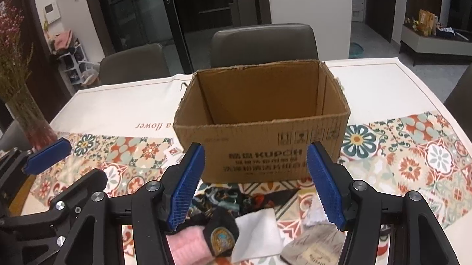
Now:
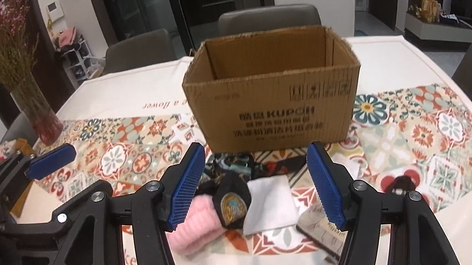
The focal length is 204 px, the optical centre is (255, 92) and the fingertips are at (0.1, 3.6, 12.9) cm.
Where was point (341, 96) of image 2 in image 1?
[329, 141]
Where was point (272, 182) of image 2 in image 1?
[259, 216]
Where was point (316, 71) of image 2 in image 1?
[304, 120]
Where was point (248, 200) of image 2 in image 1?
[236, 234]
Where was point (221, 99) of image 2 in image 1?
[210, 141]
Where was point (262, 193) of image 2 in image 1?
[250, 226]
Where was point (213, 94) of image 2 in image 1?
[202, 137]
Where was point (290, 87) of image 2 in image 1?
[278, 133]
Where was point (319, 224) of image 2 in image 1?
[301, 255]
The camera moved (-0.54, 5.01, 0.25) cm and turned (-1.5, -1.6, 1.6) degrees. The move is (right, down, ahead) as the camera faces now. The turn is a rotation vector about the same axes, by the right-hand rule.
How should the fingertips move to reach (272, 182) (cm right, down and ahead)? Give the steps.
Same point in image 1: (259, 216)
Lens distortion: too large to triangulate
Depth ≈ 26.0 cm
Right of the camera ≈ 2.3 cm
Down from the camera ≈ 12.4 cm
Offset = (right, down, depth) − fingertips = (2.3, 12.4, 26.0) − (0.1, 3.6, 12.9) = (2.2, 8.8, 13.1) cm
Would the fingertips close on that exact spot? no
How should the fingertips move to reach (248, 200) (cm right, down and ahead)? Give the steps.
Same point in image 1: (236, 234)
Lens distortion: too large to triangulate
Depth ≈ 22.2 cm
Right of the camera ≈ -0.9 cm
Down from the camera ≈ 13.2 cm
Offset = (right, down, depth) − fingertips = (-0.9, 13.2, 22.2) − (0.1, 3.6, 12.9) = (-1.0, 9.6, 9.3) cm
Would the fingertips close on that exact spot? no
